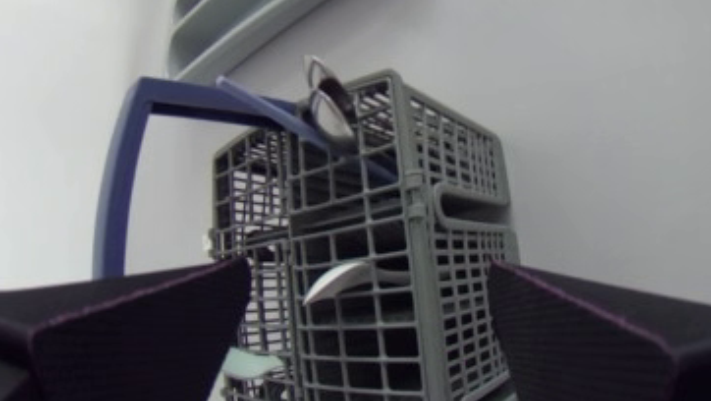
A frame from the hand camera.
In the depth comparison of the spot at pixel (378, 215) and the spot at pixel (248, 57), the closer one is the spot at pixel (378, 215).
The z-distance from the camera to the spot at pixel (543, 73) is 10.2 in.
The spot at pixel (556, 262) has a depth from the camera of 9.7 in.
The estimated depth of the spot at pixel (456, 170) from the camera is 8.6 in.
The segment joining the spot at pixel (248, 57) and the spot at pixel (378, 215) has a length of 14.2 in.
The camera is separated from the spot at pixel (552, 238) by 9.8 in.
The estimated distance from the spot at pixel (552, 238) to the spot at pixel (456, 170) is 3.3 in.
